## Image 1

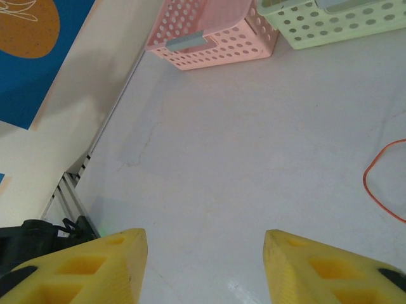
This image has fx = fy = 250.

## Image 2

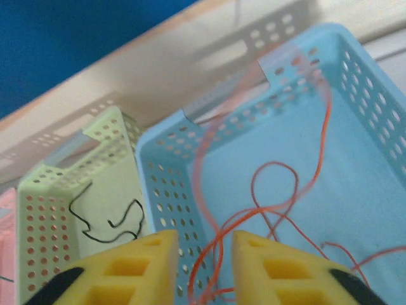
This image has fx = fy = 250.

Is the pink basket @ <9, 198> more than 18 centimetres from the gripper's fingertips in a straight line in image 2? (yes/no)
Yes
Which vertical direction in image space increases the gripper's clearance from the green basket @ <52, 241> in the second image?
Up
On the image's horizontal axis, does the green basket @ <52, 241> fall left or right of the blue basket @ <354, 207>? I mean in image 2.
Left
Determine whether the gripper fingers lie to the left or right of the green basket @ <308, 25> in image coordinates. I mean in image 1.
Left
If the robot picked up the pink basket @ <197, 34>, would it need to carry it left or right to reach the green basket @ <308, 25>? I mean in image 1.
Right
